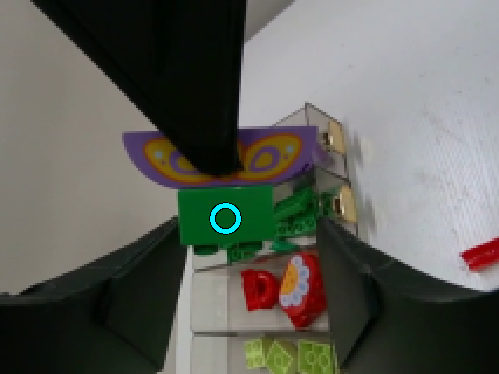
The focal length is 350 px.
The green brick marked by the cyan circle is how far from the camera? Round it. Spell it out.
Four inches

